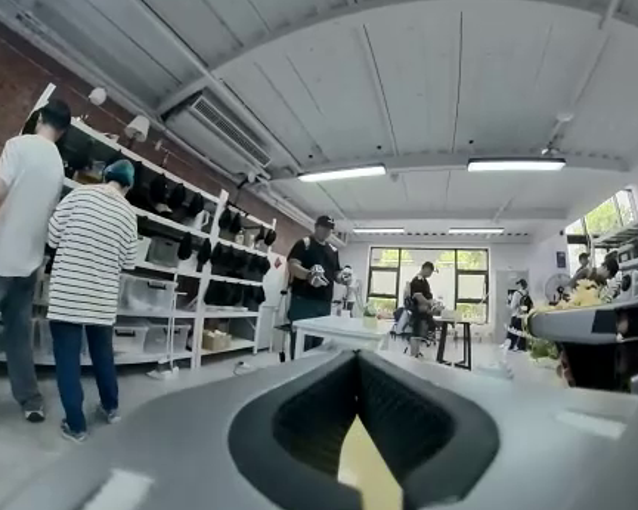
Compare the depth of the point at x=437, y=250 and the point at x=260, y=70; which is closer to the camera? The point at x=260, y=70 is closest.
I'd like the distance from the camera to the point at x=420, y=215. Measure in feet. Somewhere near 15.0 feet.
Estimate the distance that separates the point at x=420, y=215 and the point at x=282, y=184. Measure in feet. I get 10.0 feet.
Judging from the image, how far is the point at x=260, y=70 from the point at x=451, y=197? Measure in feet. About 12.4 feet, straight-line.
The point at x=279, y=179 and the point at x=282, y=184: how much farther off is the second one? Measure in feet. It's 2.1 feet farther away.
